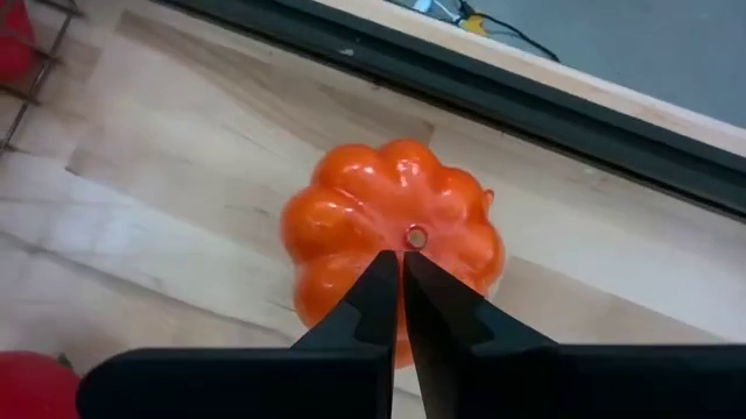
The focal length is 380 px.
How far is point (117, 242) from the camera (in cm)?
18.2
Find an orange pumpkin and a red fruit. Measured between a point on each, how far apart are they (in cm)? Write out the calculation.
Orange pumpkin: pixel (385, 201), depth ≈ 12.6 cm
Red fruit: pixel (37, 382), depth ≈ 14.4 cm
Gap in the image plane ≈ 14.9 cm
Depth gap = 14.4 − 12.6 = 1.8 cm
Distance = √(gap in the image plane² + depth gap²) = √(14.9² + 1.8²) = 15.0 cm
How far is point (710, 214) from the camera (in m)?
0.174
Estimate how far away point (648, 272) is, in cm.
17.3
